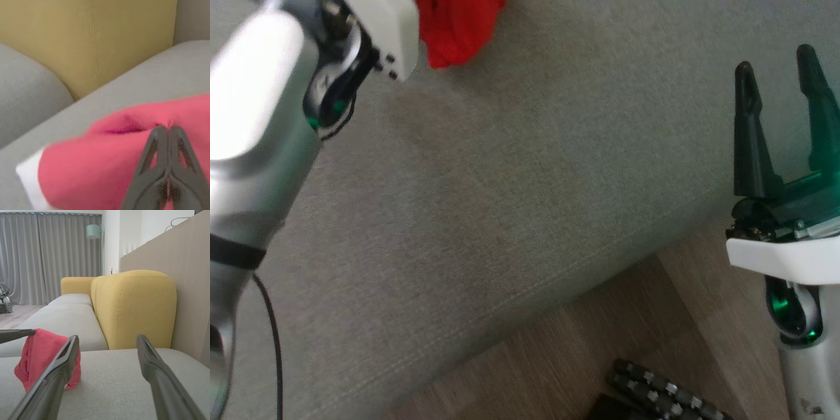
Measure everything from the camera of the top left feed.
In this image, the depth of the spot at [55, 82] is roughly 0.561m.
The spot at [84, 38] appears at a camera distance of 0.504m.
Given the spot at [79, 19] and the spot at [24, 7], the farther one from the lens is the spot at [24, 7].
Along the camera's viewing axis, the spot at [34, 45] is 0.649m out.
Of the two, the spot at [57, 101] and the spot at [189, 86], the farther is the spot at [57, 101].
